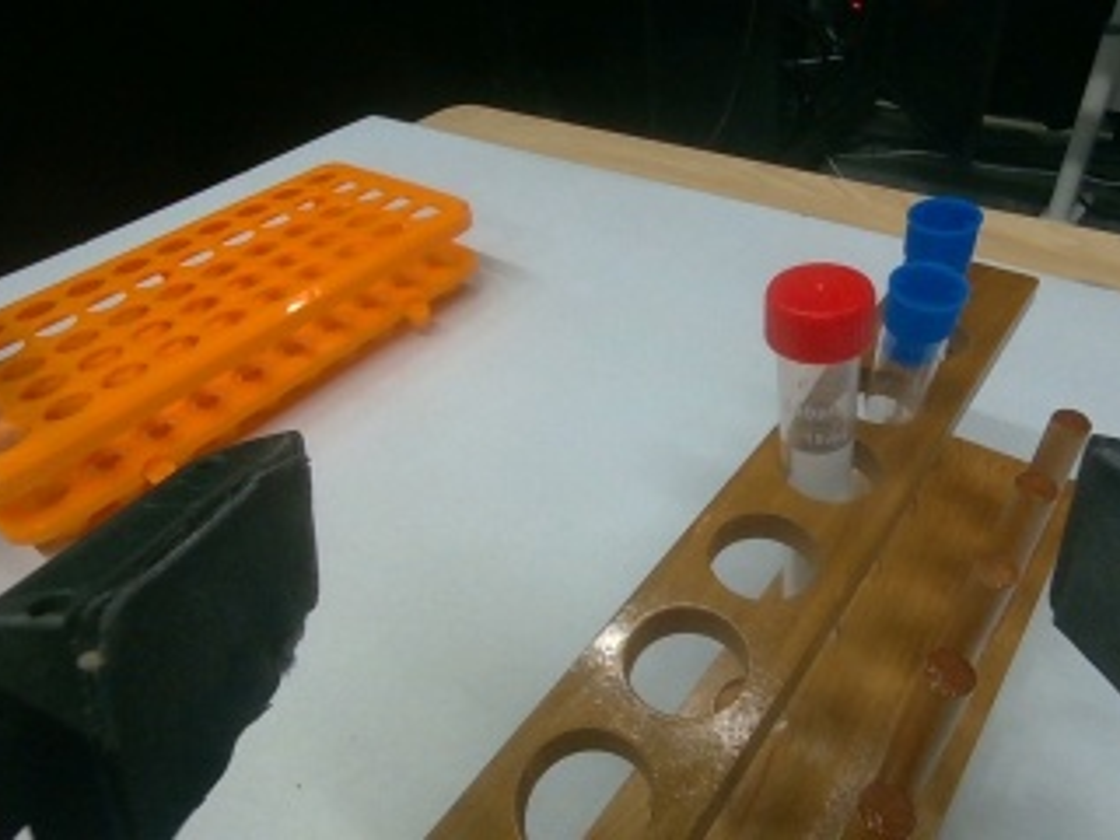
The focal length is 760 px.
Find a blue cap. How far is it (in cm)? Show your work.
Pixel: (922, 306)
Endpoints: (914, 360), (934, 264)
Size in pixels = sqrt((934 - 914)**2 + (360 - 264)**2) = 98 px
Real size ~ 2.1 cm
Depth = focal length * real size / size in pixels = 760 * 2.1 / 98 = 16.3 cm
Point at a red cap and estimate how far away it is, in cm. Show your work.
Pixel: (820, 292)
Endpoints: (768, 313), (873, 313)
Size in pixels = 873 - 768 = 105 px
Real size ~ 1.9 cm
Depth = focal length * real size / size in pixels = 760 * 1.9 / 105 = 13.8 cm
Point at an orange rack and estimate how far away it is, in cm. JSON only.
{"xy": [155, 355], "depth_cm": 30.5}
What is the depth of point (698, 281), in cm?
39.8
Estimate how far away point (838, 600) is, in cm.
15.0
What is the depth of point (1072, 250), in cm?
42.5
